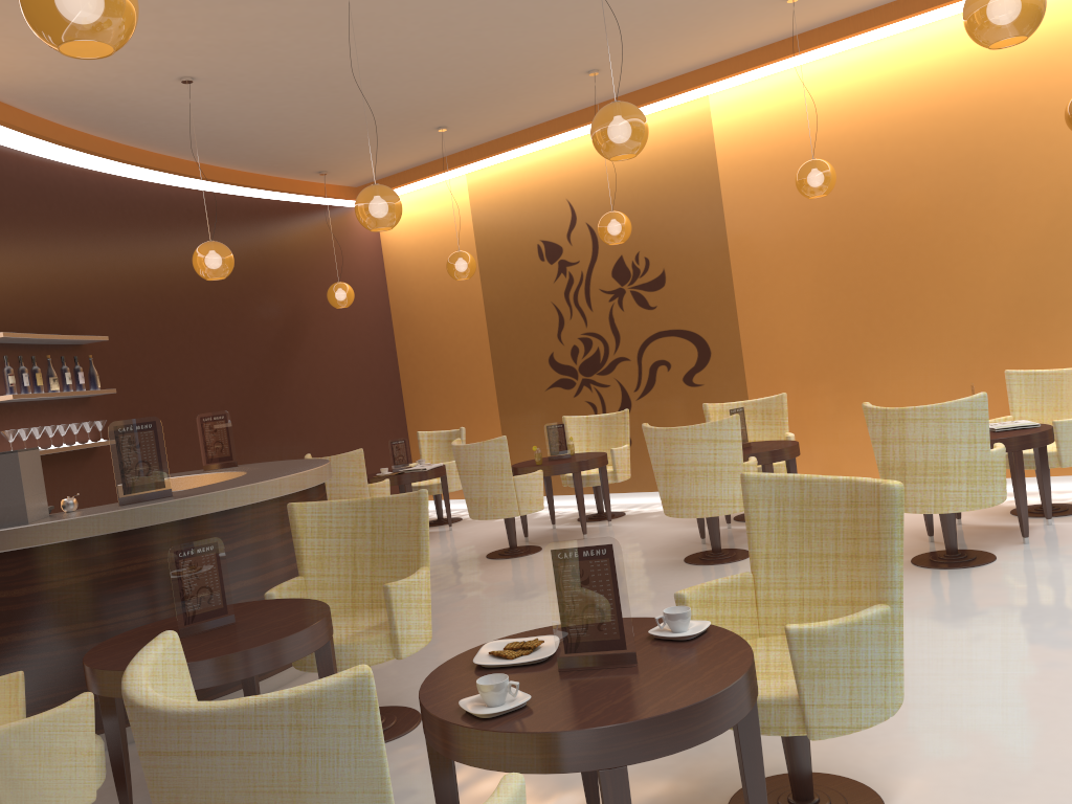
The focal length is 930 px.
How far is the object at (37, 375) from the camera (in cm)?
707.1
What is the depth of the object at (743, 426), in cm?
721.1
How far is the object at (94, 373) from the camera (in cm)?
774.2
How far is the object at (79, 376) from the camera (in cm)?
756.9
